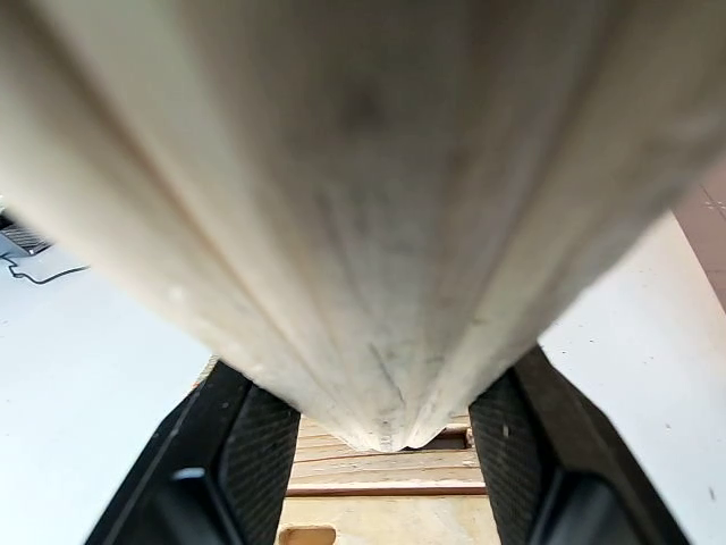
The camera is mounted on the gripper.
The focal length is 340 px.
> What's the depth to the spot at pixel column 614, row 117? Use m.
0.038 meters
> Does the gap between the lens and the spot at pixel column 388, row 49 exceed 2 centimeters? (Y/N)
Y
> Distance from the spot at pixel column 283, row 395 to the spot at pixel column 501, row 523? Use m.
0.052 meters
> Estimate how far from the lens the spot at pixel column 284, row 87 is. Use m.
0.035 meters
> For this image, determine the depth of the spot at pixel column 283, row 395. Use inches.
2.8 inches
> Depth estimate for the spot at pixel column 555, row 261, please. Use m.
0.050 meters
